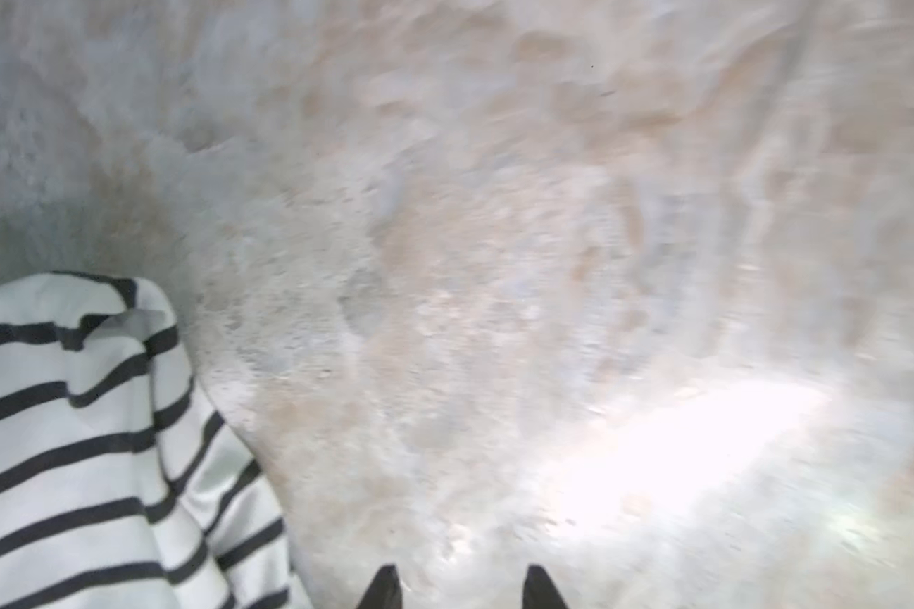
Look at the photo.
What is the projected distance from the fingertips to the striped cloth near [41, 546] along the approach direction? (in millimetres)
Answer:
40
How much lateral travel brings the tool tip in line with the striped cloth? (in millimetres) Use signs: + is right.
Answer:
-128
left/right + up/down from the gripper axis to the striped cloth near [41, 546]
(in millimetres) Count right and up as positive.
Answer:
(-128, -37)
